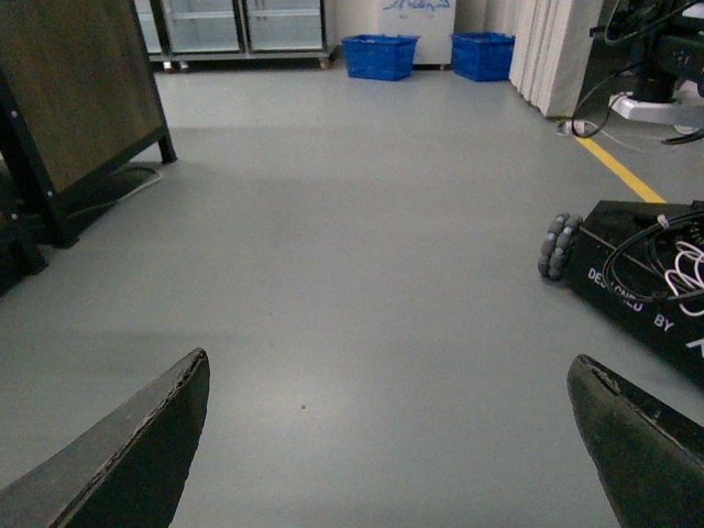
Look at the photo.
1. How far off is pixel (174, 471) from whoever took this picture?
83 millimetres
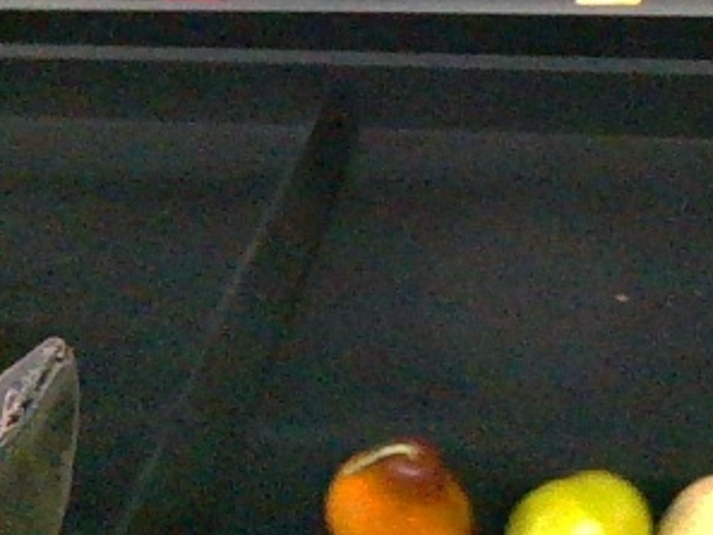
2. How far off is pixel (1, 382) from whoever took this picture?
91 millimetres
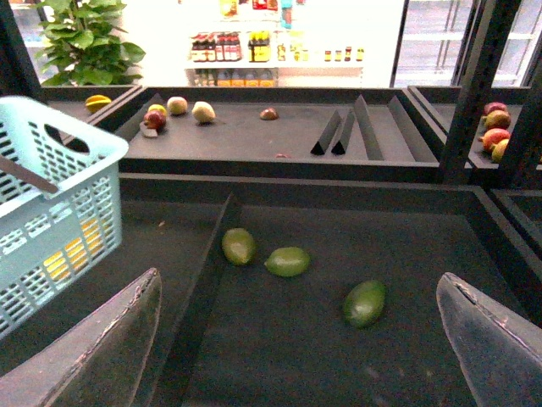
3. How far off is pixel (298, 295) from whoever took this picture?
618 millimetres
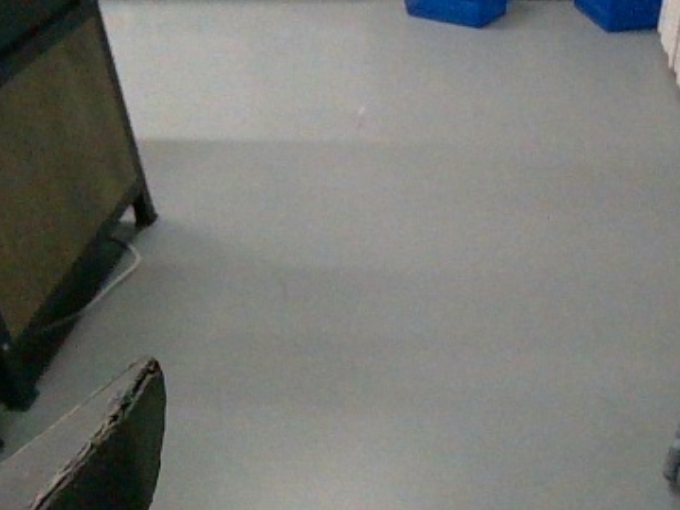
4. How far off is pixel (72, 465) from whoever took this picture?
81 millimetres
